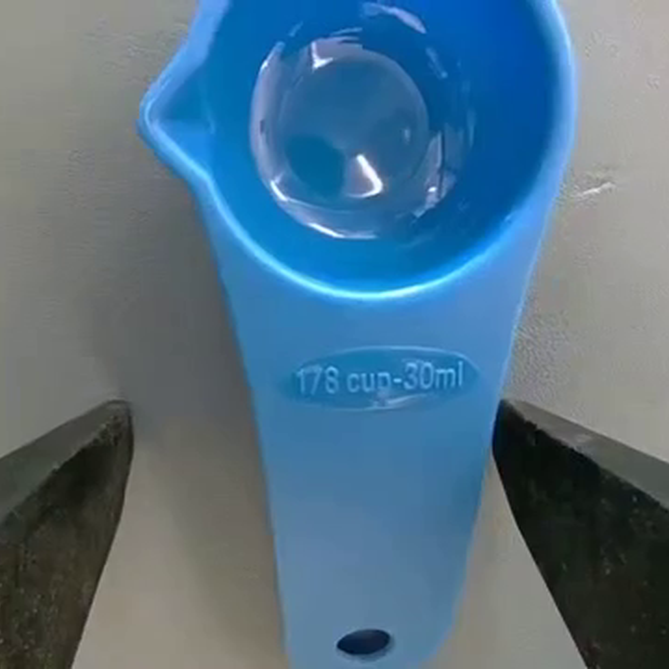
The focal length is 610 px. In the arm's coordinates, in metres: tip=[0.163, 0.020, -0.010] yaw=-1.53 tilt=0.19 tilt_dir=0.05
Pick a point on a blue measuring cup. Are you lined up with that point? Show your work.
Blue measuring cup: pixel (376, 279)
Spot straight below the gripper: (331, 438)
Error right in the image ≈ 0.003 m
Error up in the image ≈ 0.031 m
Image right, in the arm's axes = (cos(yaw), sin(yaw)) = (cos(-1.53), sin(-1.53)) = (0.041, -0.999)
Image up, in the arm's axes = (-sin(yaw), cos(yaw)) = (0.999, 0.041)
Move = error right × image right + error up × image up = 0.003 × (0.041, -0.999) + 0.031 × (0.999, 0.041) = (0.031, -0.002) m
Target = tip + move = (0.163, 0.020) + (0.031, -0.002) = (0.194, 0.018) m
Length of the move = √(0.031² + (-0.002)²) = 0.031 m
Lined up (within 0.02 m)? 0.031 ≥ 0.02, so no
